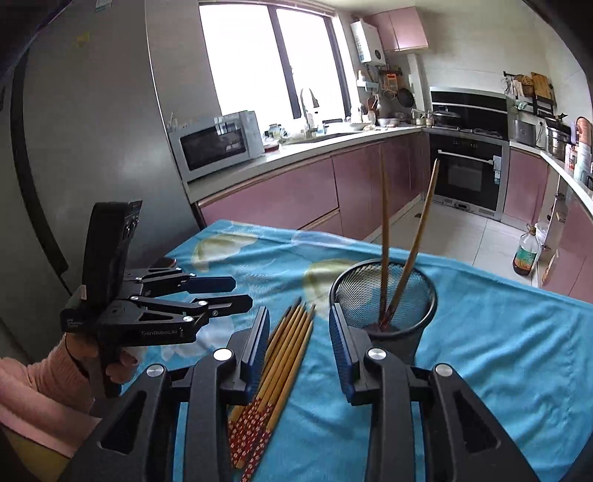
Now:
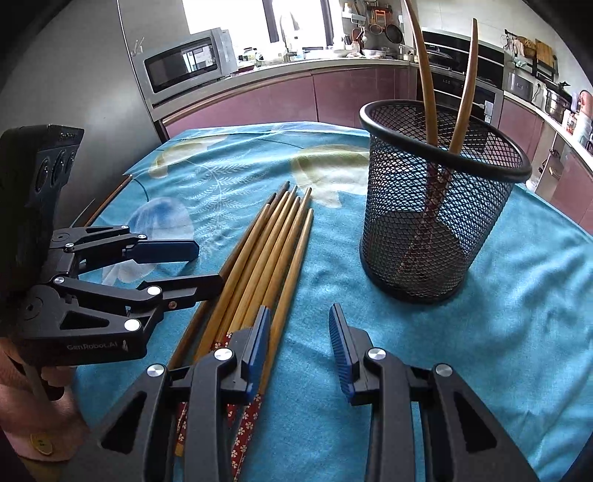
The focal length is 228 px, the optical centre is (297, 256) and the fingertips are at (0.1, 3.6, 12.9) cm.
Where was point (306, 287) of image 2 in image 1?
[304, 374]
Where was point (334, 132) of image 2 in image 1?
[339, 247]
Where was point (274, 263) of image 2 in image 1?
[284, 362]
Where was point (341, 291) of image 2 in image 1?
[325, 377]
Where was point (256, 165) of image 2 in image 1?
[278, 278]
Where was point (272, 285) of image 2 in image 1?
[281, 378]
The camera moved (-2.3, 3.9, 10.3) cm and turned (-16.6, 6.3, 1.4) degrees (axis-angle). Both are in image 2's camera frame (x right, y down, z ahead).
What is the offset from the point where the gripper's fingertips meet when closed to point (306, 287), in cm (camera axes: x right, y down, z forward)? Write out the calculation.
Same point in image 1: (304, 374)
Lens distortion: large, but it mostly cancels out here
With the camera's turn undone = (304, 374) rotated by (16.6, -6.3, -1.4) degrees = (281, 300)
Disparity in x = 281 − 306 = -25 px
Pixels from centre = 281 − 297 = -16 px
Depth = (focal length × move right − pixels from centre × move ahead) ÷ disparity = (228 × (-2.3) − (-16) × 10.3) ÷ (-25) = (-524.4 − (-164.8)) ÷ (-25) = -359.6 ÷ (-25) = 14.4 cm
Right of the camera = (x − centre x) × depth ÷ focal length = (306 − 297) × 14.4 ÷ 228 = 0.6 cm
Down from the camera = (y − centre y) × depth ÷ focal length = (287 − 256) × 14.4 ÷ 228 = 2.0 cm
From the fingertips = (right, down, depth) − fingertips = (0.6, 2.0, 14.4) − (0.1, 3.6, 12.9) = (0.5, -1.6, 1.5) cm
If I closed now, would that point be between the fingertips? no
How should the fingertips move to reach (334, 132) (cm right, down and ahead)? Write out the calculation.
Same point in image 1: (339, 247)
Lens distortion: too large to triangulate
Depth ≈ 27.5 cm
Right of the camera ≈ 4.9 cm
Down from the camera ≈ -16.9 cm
From the fingertips = (right, down, depth) − fingertips = (4.9, -16.9, 27.5) − (0.1, 3.6, 12.9) = (4.8, -20.5, 14.6) cm
If I closed now, would that point be between the fingertips? no
